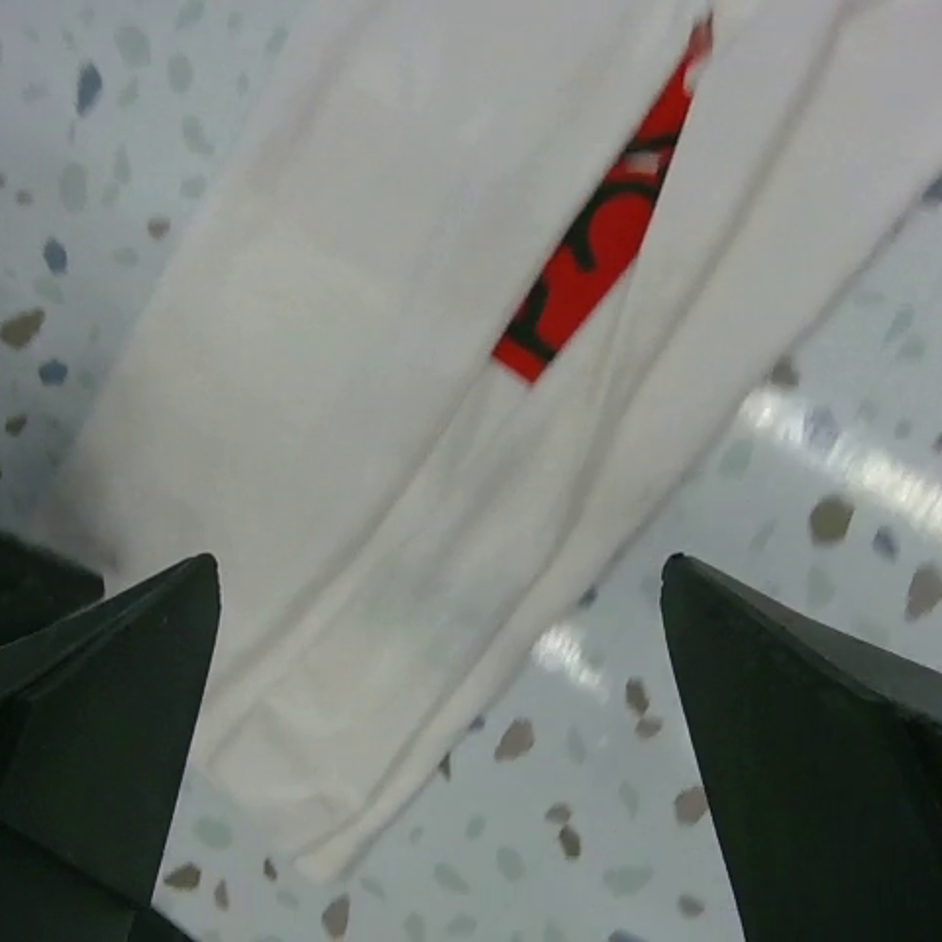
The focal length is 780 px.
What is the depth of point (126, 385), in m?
0.34
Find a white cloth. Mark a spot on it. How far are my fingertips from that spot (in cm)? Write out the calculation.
Where the fingertips would meet: pixel (438, 576), depth ≈ 14.9 cm
White cloth: pixel (309, 420), depth ≈ 32.0 cm
Forward = object depth - fingertip depth = 32.0 - 14.9 = 17.1 cm
Right of the fingertips ≈ -5.5 cm
Down from the fingertips ≈ -4.4 cm
Distance = √(forward² + right² + down²) = √(17.1² + (-5.5)² + (-4.4)²) = 18.5 cm
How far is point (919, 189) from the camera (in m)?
0.26
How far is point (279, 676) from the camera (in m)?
0.33
